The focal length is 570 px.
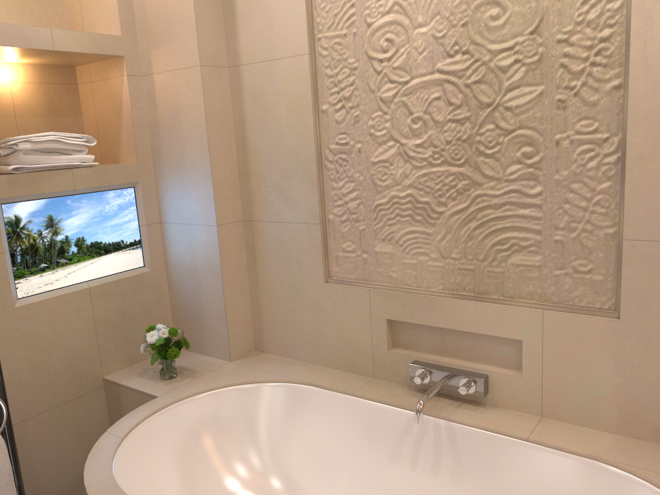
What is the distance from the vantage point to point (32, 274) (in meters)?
2.16

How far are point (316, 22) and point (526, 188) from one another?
981 mm

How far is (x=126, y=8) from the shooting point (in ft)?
7.82

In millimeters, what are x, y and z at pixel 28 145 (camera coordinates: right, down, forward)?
(-1105, -375, 2097)

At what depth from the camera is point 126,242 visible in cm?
248

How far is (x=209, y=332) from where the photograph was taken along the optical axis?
2.53 metres

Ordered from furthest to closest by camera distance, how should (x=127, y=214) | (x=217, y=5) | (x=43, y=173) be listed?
(x=127, y=214) → (x=217, y=5) → (x=43, y=173)

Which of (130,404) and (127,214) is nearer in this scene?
(130,404)

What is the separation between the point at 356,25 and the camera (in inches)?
79.0

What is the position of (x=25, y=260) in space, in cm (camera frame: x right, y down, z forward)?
(-114, 5, 214)

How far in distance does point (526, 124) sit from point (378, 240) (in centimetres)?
67

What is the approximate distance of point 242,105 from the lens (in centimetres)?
236

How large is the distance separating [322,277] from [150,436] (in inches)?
33.8

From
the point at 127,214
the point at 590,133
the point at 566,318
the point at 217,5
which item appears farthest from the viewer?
the point at 127,214

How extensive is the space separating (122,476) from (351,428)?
0.79 m

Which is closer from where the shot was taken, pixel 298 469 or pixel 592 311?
pixel 592 311

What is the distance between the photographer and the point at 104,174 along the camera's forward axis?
2350 millimetres

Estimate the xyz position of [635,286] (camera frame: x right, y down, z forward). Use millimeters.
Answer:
(863, 110, 1617)

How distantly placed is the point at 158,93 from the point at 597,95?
1.70 m

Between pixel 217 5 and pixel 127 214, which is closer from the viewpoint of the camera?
pixel 217 5

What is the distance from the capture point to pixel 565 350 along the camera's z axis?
5.80 ft

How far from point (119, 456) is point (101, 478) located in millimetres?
162

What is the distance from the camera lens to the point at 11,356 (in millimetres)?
2097
